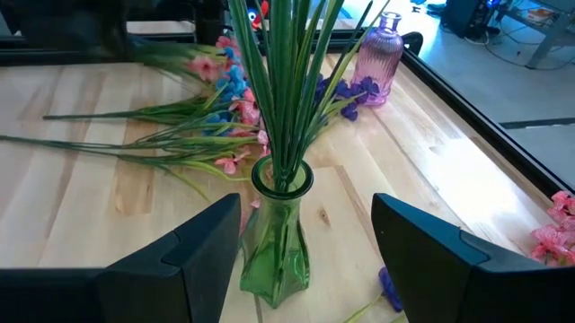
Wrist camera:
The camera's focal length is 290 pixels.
<question>If the wrist camera were rolled a half turn about its viewing axis before the shot, which side of the green vase at (x=276, y=267) would the purple vase at (x=382, y=45) appear on, right or left?</question>
<answer>left</answer>
<question>To keep the purple vase at (x=382, y=45) from colliding with the green vase at (x=276, y=267), which sideways direction in the image should it not be moved, right or left?</question>
<answer>left</answer>
<question>In a depth visualization where nearer surfaces are drawn brighter, which would appear brighter, the green vase at (x=276, y=267) or the purple vase at (x=382, y=45)?</question>
<answer>the green vase</answer>
<question>With a depth crop keeping only points farther than some threshold, which of the purple vase at (x=382, y=45) or the green vase at (x=276, y=267) could be kept while the other is removed?</question>
<answer>the purple vase</answer>
